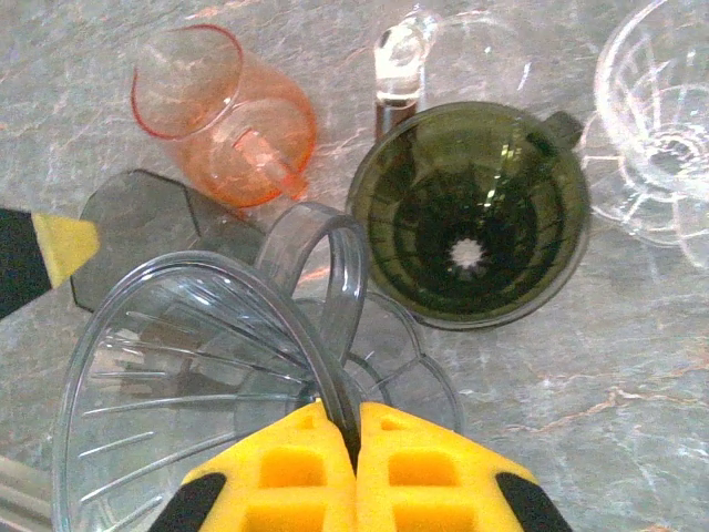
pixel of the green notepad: no green notepad in this image
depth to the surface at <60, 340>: 34 cm
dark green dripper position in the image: <471, 211>
